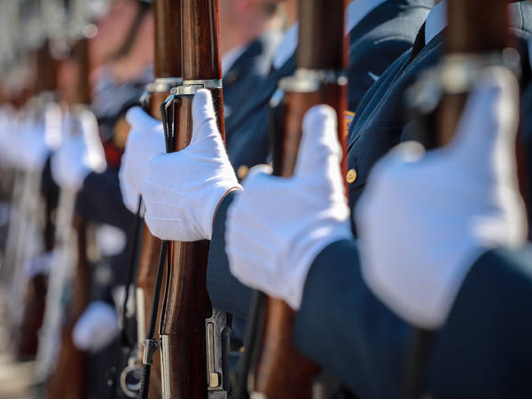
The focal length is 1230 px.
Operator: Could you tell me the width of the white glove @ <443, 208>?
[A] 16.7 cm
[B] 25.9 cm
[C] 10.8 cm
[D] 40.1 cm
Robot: [C]
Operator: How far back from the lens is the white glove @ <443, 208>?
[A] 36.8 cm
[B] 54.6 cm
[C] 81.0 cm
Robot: [C]
